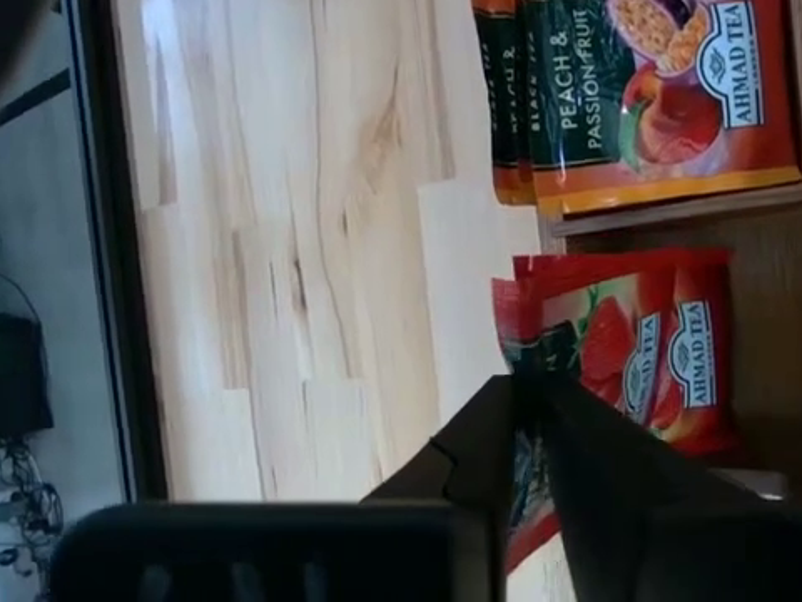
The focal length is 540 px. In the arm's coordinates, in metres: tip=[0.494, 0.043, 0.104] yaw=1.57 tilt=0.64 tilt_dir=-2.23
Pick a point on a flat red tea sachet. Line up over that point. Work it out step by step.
Flat red tea sachet: pixel (637, 360)
Spot straight below the gripper: (653, 364)
Offset right in the picture ~ 0.009 m, after correcting for the viewing angle (in raw pixels, the point is left of the landing spot)
Offset up in the picture ~ 0.006 m
Picture right, in the arm's axes = (cos(yaw), sin(yaw)) = (cos(1.57), sin(1.57)) = (0.001, 1.000)
Picture up, in the arm's axes = (-sin(yaw), cos(yaw)) = (-1.000, 0.001)
Move = offset right * picture right + offset up * picture up = 0.009 * (0.001, 1.000) + 0.006 * (-1.000, 0.001) = (-0.006, 0.009) m
New position = tip + move = (0.494, 0.043) + (-0.006, 0.009) = (0.488, 0.052) m
Distance to move = sqrt((-0.006)**2 + 0.009**2) = 0.011 m
Lined up before moving (within 0.02 m)? 0.011 < 0.02, so yes
